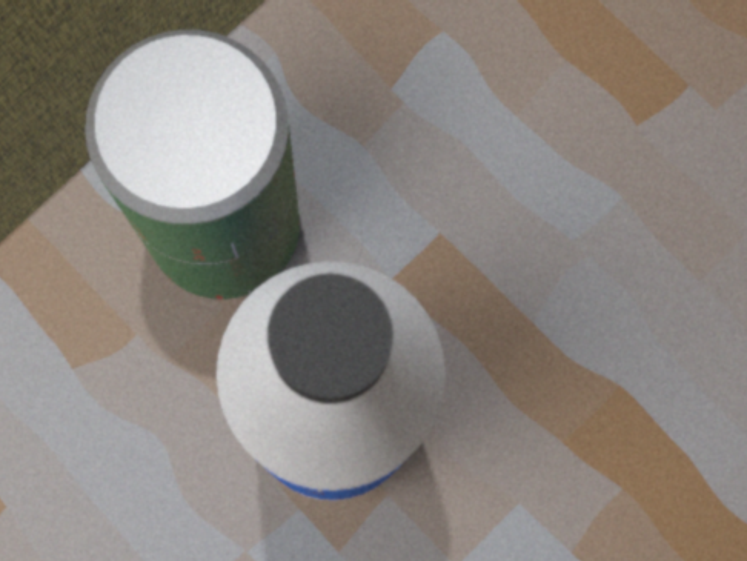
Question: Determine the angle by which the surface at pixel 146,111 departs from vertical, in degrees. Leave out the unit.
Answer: 90

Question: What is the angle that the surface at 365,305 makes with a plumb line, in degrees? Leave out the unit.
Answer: 90

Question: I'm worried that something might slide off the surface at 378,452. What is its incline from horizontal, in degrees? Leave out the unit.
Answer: 63

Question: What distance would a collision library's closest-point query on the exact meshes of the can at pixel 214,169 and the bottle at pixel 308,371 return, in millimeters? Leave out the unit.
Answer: 30

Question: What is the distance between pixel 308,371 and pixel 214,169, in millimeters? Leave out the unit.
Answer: 115

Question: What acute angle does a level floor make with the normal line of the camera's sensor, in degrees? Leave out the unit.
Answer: 76

